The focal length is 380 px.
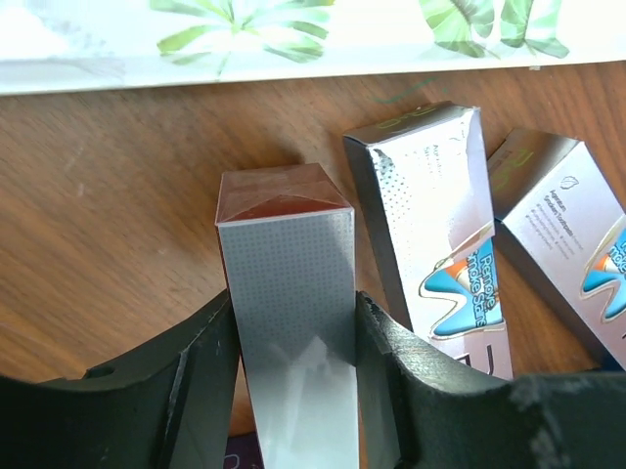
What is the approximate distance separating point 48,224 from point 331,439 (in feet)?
0.489

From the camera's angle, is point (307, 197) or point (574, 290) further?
point (574, 290)

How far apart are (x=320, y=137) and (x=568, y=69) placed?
0.426 feet

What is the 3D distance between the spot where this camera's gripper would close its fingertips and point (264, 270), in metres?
0.037

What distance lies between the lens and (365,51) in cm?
15.6

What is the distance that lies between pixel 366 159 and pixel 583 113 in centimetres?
13.4

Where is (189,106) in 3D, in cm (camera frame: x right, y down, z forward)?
(-5.4, -5.4, 15.8)

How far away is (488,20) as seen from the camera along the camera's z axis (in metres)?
0.165

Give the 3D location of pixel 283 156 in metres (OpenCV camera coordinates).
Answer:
(-0.016, -0.037, 0.173)

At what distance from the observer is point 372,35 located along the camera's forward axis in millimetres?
157

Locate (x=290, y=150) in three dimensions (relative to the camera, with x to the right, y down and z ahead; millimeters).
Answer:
(-13, -39, 173)

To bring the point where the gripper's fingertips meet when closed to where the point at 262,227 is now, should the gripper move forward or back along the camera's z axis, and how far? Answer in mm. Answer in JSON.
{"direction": "back", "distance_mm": 39}

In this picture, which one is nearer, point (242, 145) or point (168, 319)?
point (242, 145)

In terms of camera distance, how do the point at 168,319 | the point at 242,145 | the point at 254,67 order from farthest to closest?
1. the point at 168,319
2. the point at 242,145
3. the point at 254,67

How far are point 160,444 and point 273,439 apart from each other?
0.087 metres

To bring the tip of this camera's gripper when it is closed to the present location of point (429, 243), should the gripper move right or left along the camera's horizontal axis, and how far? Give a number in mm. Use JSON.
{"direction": "right", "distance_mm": 54}

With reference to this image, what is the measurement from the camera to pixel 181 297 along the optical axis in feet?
0.608

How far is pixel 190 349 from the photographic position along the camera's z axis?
8.7 centimetres

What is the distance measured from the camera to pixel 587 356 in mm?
261

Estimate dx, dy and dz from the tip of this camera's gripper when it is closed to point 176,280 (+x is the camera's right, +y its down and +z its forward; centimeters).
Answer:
(-6.0, -0.4, 3.4)

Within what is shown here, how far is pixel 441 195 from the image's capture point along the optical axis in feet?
0.494

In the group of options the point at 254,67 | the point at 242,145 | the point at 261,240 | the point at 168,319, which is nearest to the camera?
the point at 261,240

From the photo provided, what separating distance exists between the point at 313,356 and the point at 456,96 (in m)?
0.136

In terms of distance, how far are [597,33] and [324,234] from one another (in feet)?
0.567

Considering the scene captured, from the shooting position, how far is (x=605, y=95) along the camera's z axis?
0.643ft

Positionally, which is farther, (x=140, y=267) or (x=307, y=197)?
(x=140, y=267)

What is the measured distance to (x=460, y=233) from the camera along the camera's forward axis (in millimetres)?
158
